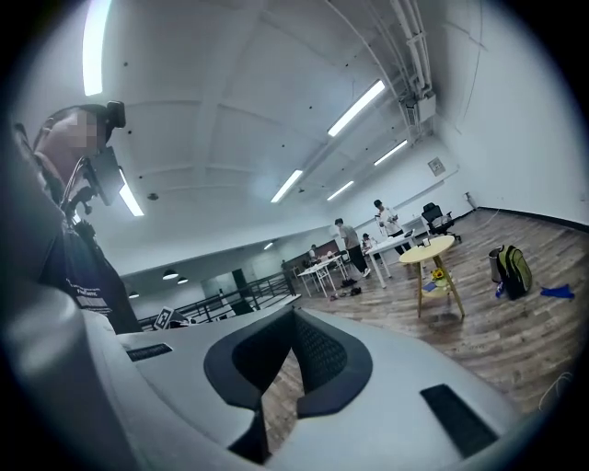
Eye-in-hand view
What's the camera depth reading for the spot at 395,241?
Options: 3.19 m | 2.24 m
2.24 m
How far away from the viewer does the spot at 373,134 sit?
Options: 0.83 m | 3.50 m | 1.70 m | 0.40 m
3.50 m
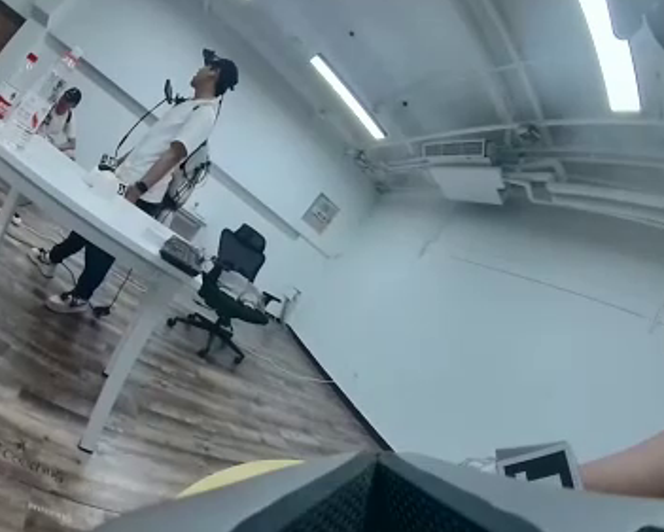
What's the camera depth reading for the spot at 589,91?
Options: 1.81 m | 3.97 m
1.81 m
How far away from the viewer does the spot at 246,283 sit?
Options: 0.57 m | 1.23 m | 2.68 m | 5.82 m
2.68 m
